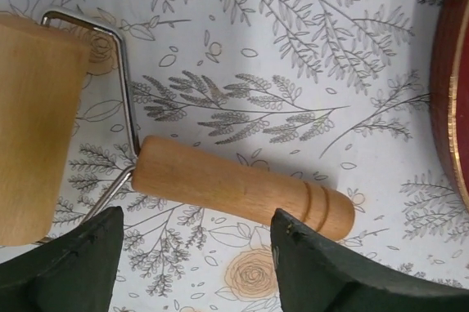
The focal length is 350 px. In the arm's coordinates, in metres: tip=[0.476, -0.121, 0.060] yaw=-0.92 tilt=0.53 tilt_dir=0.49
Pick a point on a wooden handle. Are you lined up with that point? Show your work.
Wooden handle: at (184, 175)
Where the gripper would land: (191, 196)
Offset right in the picture ≈ -0.003 m
Offset up in the picture ≈ 0.011 m
Picture right, in the arm's axes = (cos(yaw), sin(yaw)) = (cos(-0.92), sin(-0.92)) = (0.606, -0.796)
Picture up, in the arm's axes = (-sin(yaw), cos(yaw)) = (0.796, 0.606)
Move = offset right · picture right + offset up · picture up = -0.003 · (0.606, -0.796) + 0.011 · (0.796, 0.606) = (0.007, 0.009) m
Target = tip + move = (0.476, -0.121) + (0.007, 0.009) = (0.483, -0.112) m
Length of the move = √(0.007² + 0.009²) = 0.011 m
Lined up (within 0.02 m)? 0.011 < 0.02, so yes
